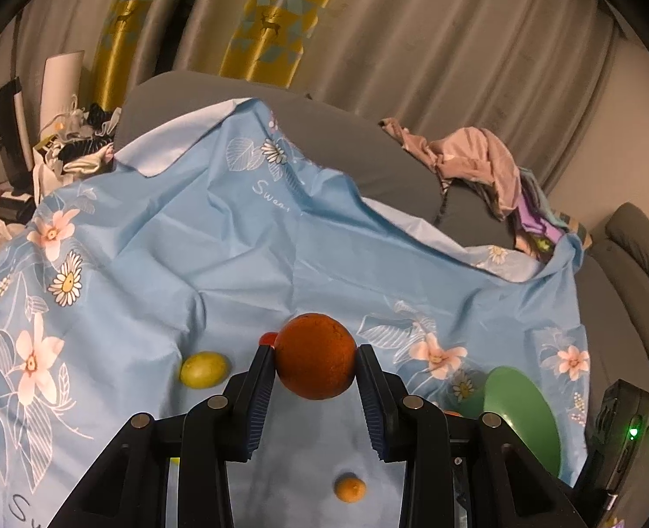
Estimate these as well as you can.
the darker orange at (315, 357) compared to the bowl at (520, 415), nearer - the darker orange
pixel (274, 475) compared to the blue floral cloth at (215, 245), nearer - pixel (274, 475)
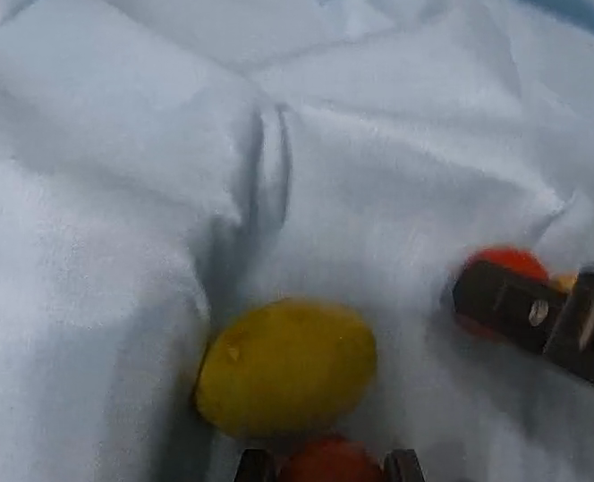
pixel (97, 266) compared to pixel (582, 53), nearer - pixel (97, 266)
pixel (461, 289) compared to the yellow fruit at (284, 366), nearer - the yellow fruit at (284, 366)
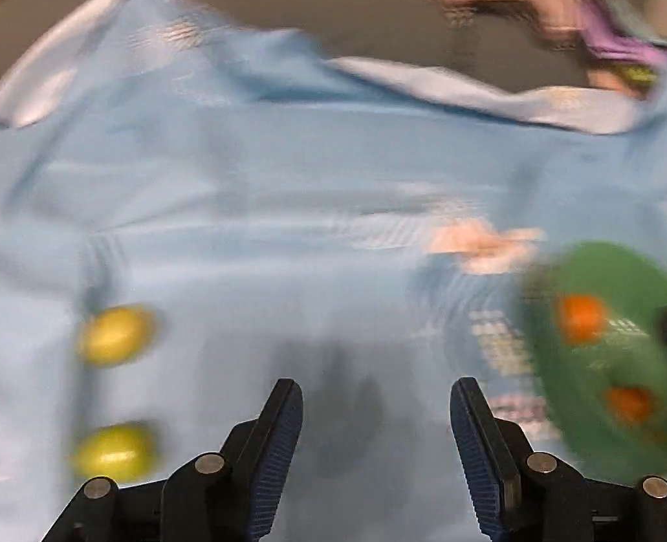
pixel (422, 538) compared to the light blue floral cloth at (267, 177), nearer - pixel (422, 538)
pixel (555, 488) compared to pixel (567, 325), nearer - pixel (555, 488)
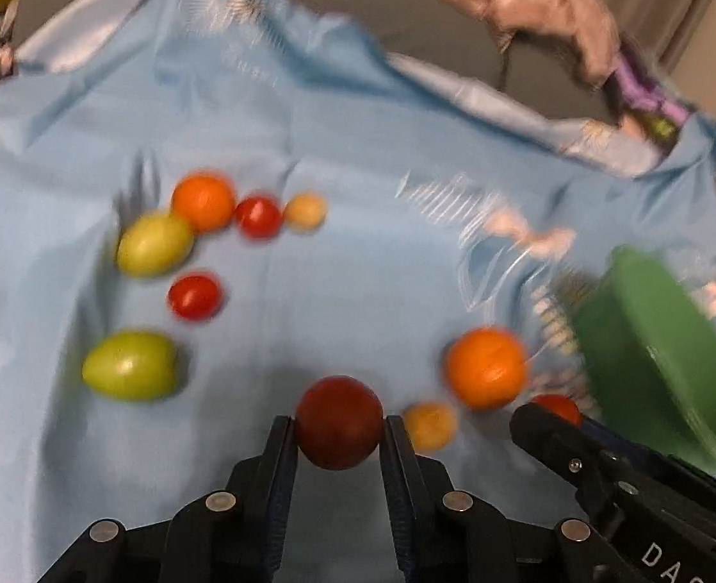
pixel (431, 574) compared to the yellow fruit at (305, 210), nearer - pixel (431, 574)
the blue floral cloth at (344, 98) compared to pixel (45, 467), nearer - pixel (45, 467)
